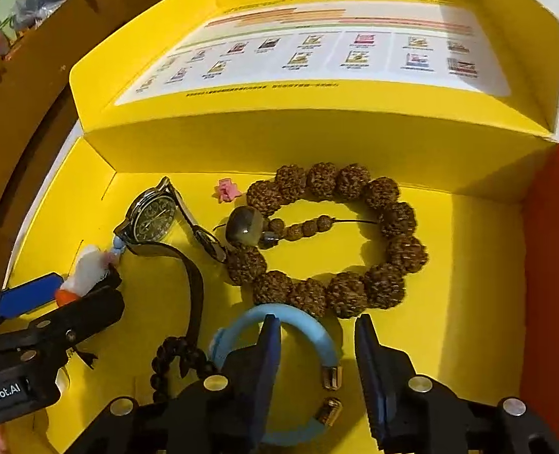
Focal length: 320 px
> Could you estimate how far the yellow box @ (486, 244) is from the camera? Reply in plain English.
Seen from the camera, the yellow box @ (486, 244) lies at a depth of 13.8cm.
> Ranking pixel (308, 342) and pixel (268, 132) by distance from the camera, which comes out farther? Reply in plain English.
Given pixel (308, 342) and pixel (268, 132), the farther one from the lens is pixel (268, 132).
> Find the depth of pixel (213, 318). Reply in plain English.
From where the picture was taken, pixel (213, 318) is about 16.3cm away.
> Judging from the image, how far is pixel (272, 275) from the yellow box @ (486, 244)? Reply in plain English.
The distance of pixel (272, 275) from the yellow box @ (486, 244) is about 11.0cm.
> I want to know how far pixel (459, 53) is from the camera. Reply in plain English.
From the viewpoint of this photo, pixel (459, 53) is 15.4cm away.
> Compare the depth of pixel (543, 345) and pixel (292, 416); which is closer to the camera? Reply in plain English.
In the depth comparison of pixel (543, 345) and pixel (292, 416), the closer one is pixel (543, 345).
